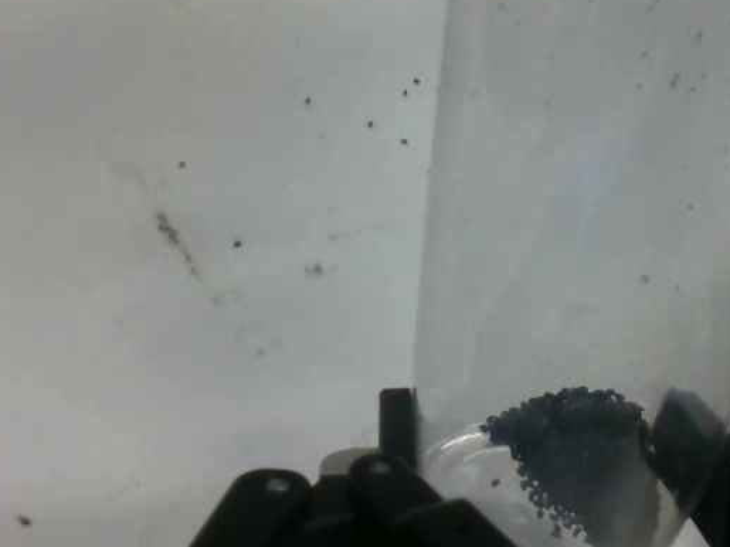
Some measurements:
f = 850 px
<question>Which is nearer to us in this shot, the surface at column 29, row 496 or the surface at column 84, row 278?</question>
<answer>surface at column 29, row 496</answer>
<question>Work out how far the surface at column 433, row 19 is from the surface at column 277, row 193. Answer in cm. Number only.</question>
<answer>15.5</answer>
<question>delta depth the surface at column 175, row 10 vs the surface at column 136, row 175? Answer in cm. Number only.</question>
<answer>9.3</answer>
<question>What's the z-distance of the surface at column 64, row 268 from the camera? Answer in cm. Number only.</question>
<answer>31.5</answer>
